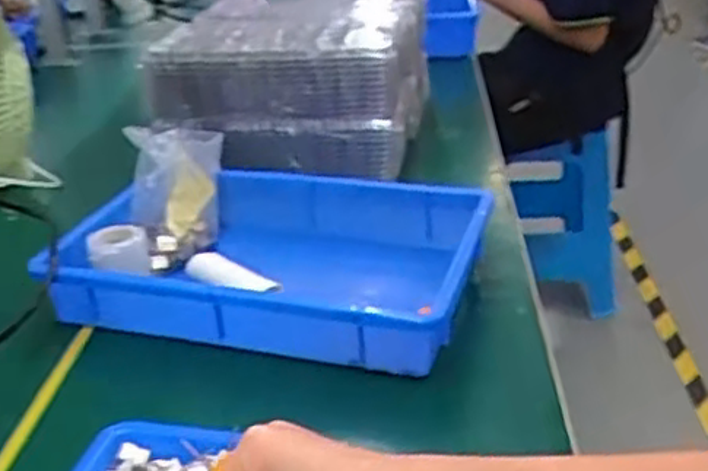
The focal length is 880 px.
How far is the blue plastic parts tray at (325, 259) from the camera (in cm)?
81.3
